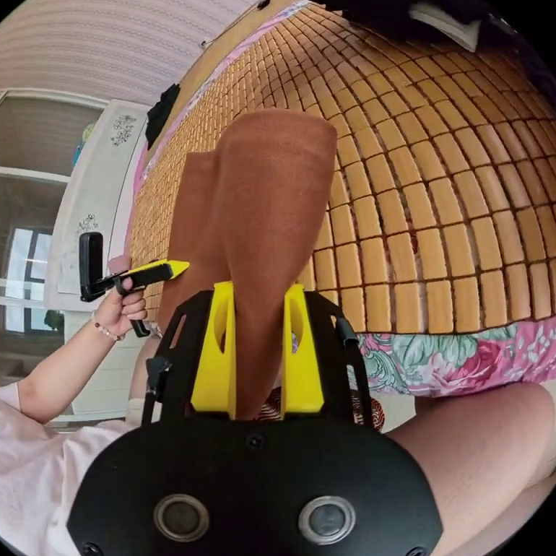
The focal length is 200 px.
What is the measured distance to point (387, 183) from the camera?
0.17 metres

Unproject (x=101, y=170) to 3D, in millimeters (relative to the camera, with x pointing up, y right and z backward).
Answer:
(871, -1363, -1065)

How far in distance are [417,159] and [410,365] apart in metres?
0.19

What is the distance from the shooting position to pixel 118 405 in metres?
1.15

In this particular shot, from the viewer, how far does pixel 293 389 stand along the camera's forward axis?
6.3 cm

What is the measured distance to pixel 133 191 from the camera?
1239mm

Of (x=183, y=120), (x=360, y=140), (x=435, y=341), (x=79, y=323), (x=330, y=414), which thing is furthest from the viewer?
(x=79, y=323)

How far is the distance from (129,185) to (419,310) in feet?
6.01

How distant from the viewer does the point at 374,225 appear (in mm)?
178

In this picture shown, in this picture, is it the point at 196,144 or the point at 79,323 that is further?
the point at 79,323

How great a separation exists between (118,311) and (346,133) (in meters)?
0.43

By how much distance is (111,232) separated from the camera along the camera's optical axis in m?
1.13

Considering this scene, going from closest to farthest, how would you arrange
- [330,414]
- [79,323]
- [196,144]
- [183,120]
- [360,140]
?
[330,414], [360,140], [196,144], [183,120], [79,323]

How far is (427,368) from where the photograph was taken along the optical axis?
14.2 centimetres

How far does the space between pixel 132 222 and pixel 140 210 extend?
0.22 metres

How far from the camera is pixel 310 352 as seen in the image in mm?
77

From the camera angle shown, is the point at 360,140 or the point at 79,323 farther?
the point at 79,323

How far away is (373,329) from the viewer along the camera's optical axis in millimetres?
170

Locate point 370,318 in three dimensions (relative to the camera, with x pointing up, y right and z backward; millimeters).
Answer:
(-36, 85, -173)

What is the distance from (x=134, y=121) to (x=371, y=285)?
7.396 feet

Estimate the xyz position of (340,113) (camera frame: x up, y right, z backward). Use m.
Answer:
(0.208, 0.085, -0.202)

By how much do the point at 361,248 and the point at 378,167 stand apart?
0.09 m
